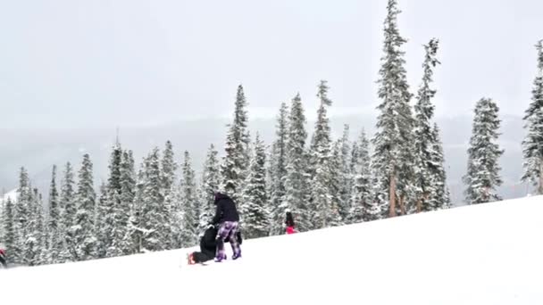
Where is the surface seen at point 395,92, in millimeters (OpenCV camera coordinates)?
(9704, -4730, 36594)

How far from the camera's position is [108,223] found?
5491 cm

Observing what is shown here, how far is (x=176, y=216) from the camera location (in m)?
66.4

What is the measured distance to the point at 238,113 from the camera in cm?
4647

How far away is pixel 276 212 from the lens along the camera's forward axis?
168 ft

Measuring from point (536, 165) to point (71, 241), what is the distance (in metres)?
52.7

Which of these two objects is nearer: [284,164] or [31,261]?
[284,164]

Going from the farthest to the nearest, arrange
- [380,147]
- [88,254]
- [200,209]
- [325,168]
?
[200,209] > [88,254] > [325,168] > [380,147]

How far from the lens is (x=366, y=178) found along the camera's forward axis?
54.4 meters

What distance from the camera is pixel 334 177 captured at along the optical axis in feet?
163

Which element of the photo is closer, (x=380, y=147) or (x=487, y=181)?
(x=380, y=147)

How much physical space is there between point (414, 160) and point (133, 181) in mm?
33806

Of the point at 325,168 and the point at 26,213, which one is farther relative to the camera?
the point at 26,213

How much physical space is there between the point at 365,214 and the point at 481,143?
47.5ft

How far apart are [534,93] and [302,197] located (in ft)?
81.8

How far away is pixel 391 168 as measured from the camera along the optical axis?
1426 inches

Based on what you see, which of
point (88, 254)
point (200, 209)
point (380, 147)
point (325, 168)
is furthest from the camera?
point (200, 209)

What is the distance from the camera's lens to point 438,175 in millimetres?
45188

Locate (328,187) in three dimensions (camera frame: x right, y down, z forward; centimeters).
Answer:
(578, 360, 4756)

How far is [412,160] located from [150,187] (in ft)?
91.8

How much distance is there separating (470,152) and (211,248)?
146 feet

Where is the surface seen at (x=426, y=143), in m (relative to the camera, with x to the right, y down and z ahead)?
(13.81, -0.84, 41.56)

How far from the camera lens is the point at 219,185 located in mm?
43812
